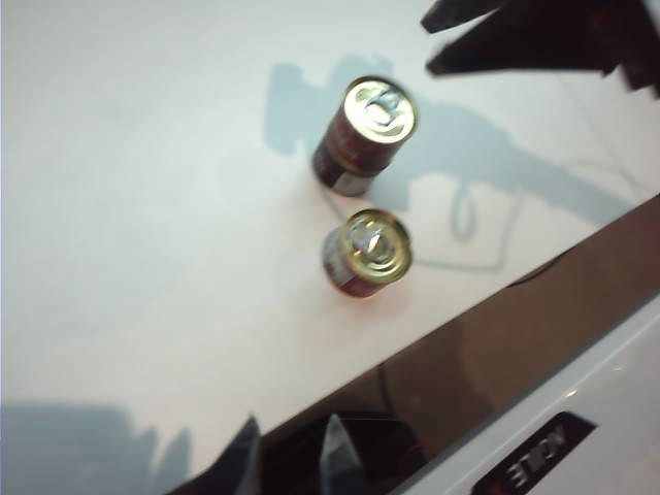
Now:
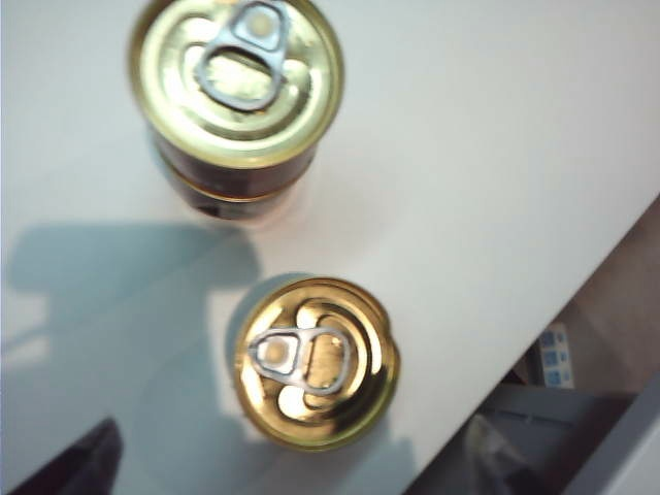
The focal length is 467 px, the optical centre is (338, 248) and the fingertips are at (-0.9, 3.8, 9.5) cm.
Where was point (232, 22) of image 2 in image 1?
[380, 94]
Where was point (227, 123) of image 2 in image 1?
[372, 127]
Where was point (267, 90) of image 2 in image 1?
[388, 120]
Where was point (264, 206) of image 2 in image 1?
[358, 186]
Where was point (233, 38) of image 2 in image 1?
[379, 99]
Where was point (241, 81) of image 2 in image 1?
[379, 115]
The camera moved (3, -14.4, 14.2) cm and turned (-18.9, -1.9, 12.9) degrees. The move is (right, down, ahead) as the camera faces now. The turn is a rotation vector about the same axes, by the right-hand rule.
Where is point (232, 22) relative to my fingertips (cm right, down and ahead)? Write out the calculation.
Match in image 1: (380, 94)
Lens distortion: small
With the camera's turn undone = (380, 94) rotated by (18.9, 1.9, -12.9) degrees = (343, -114)
Disparity in y = -114 − 22 = -136 px
Pixels from centre = -114 − 248 = -362 px
Depth = (focal length × move down − pixels from centre × move ahead) ÷ disparity = (467 × (-14.4) − (-362) × 14.2) ÷ (-136) = (-6724.8 − (-5140.4)) ÷ (-136) = -1584.4 ÷ (-136) = 11.7 cm
Right of the camera = (x − centre x) × depth ÷ focal length = (232 − 338) × 11.7 ÷ 467 = -2.7 cm
Down from the camera = (y − centre y) × depth ÷ focal length = (22 − 248) × 11.7 ÷ 467 = -5.7 cm
Offset = (right, down, depth) − fingertips = (-2.7, -5.7, 11.7) − (-0.9, 3.8, 9.5) = (-1.8, -9.5, 2.2) cm
Would the fingertips close on that exact spot? no
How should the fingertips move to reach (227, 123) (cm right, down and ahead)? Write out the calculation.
Match in image 1: (372, 127)
Lens distortion: small
With the camera's turn undone = (372, 127) rotated by (18.9, 1.9, -12.9) degrees = (343, -67)
Disparity in y = -67 − 123 = -190 px
Pixels from centre = -67 − 248 = -315 px
Depth = (focal length × move down − pixels from centre × move ahead) ÷ disparity = (467 × (-14.4) − (-315) × 14.2) ÷ (-190) = (-6724.8 − (-4473)) ÷ (-190) = -2251.8 ÷ (-190) = 11.9 cm
Right of the camera = (x − centre x) × depth ÷ focal length = (227 − 338) × 11.9 ÷ 467 = -2.8 cm
Down from the camera = (y − centre y) × depth ÷ focal length = (123 − 248) × 11.9 ÷ 467 = -3.2 cm
Offset = (right, down, depth) − fingertips = (-2.8, -3.2, 11.9) − (-0.9, 3.8, 9.5) = (-1.9, -7.0, 2.4) cm
Would the fingertips close on that exact spot? no
